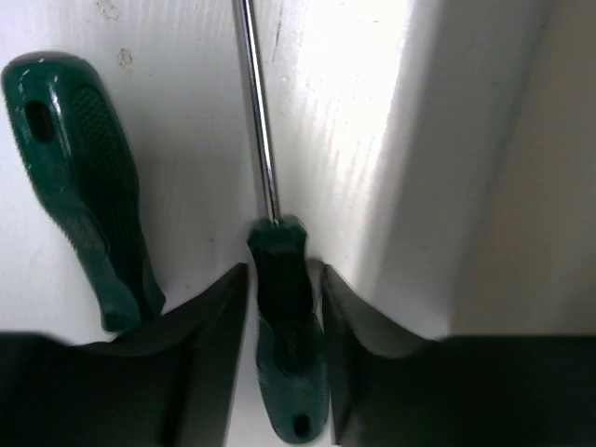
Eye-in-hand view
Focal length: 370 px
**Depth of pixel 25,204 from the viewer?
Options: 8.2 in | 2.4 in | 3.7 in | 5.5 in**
5.5 in

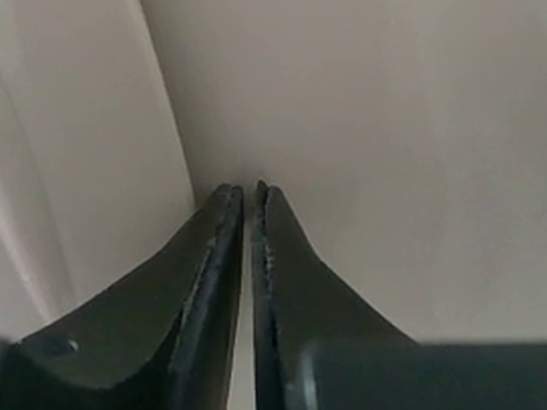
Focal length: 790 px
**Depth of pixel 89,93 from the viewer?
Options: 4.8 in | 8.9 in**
4.8 in

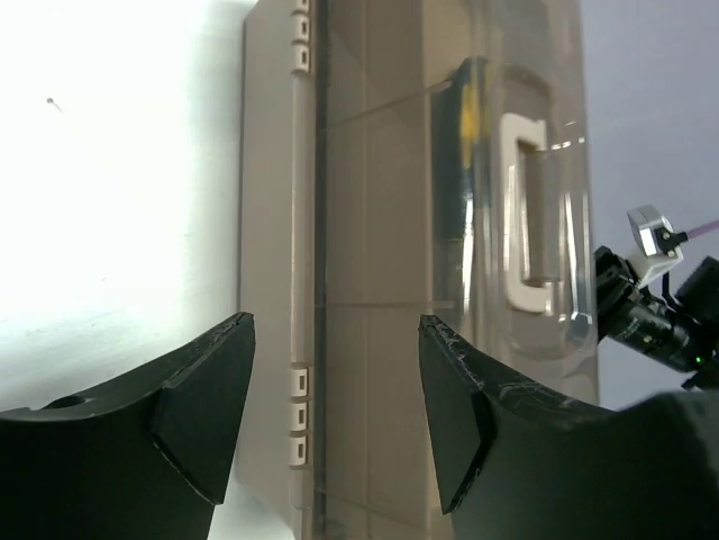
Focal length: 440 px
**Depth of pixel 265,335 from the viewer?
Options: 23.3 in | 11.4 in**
11.4 in

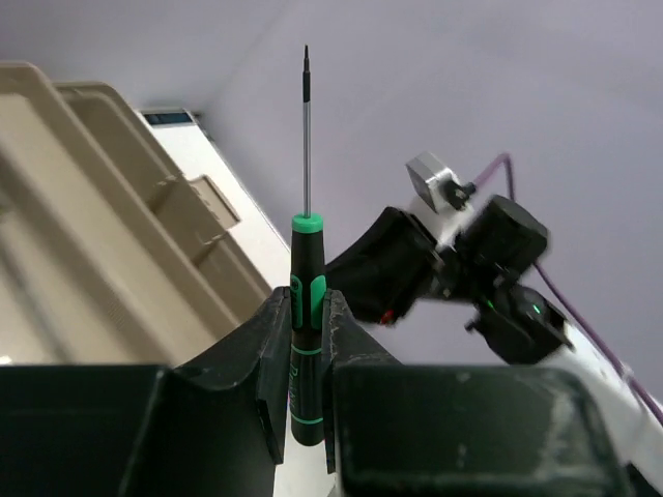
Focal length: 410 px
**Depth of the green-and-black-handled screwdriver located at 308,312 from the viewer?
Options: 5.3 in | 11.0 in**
5.3 in

